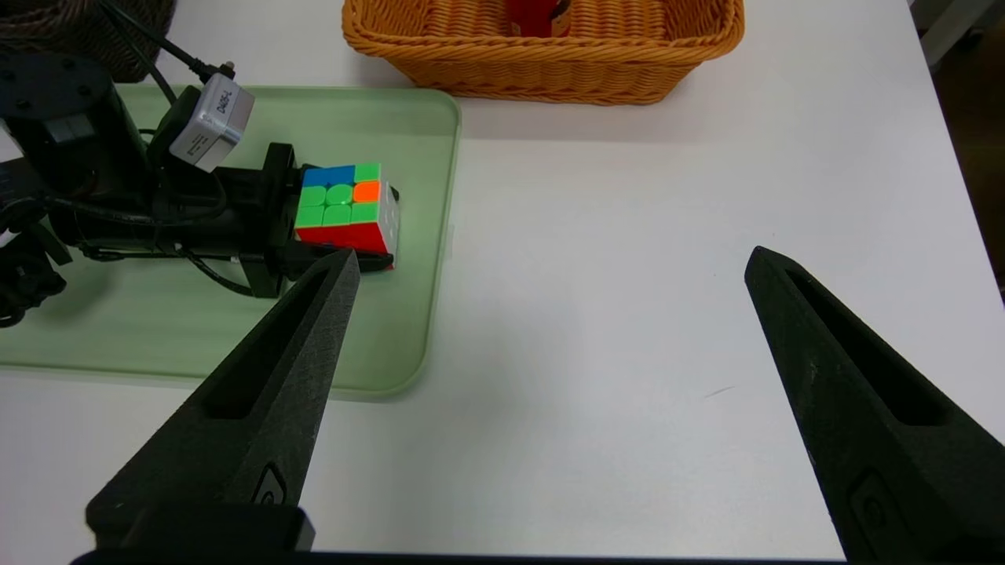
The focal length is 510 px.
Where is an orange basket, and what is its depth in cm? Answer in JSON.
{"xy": [637, 44], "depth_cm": 35.6}
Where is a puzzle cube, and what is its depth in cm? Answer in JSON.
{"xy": [347, 213], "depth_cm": 34.7}
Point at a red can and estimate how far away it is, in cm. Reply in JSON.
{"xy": [542, 26], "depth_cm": 42.9}
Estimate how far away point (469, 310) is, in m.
0.38
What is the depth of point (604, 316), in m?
0.37
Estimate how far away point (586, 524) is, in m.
0.32
